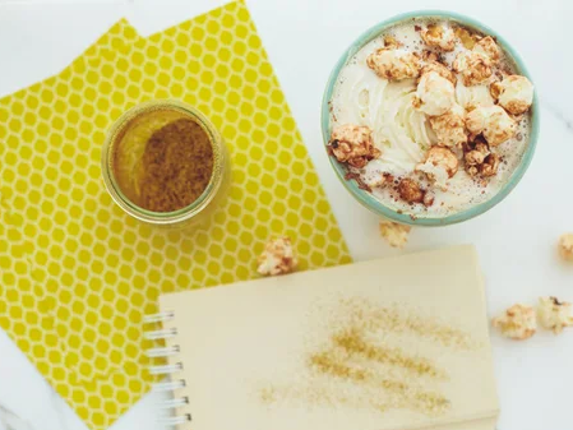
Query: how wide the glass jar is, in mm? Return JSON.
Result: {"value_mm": 74}
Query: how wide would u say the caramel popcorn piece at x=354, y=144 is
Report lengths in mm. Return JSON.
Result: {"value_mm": 21}
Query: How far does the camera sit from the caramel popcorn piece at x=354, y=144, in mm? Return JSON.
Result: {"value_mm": 537}
